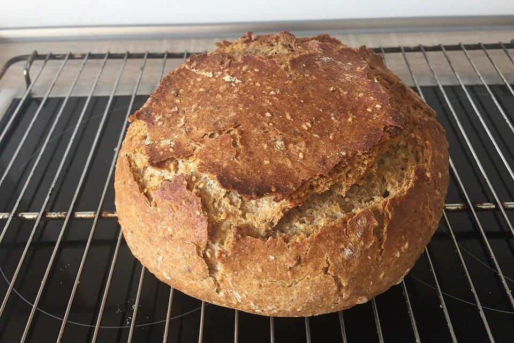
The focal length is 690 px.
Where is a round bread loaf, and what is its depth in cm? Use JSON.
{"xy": [280, 177], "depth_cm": 43.4}
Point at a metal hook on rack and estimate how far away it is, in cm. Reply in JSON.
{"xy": [28, 68], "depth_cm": 63.0}
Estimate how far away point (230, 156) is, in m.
0.44
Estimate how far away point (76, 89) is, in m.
0.65
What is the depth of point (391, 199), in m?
0.44
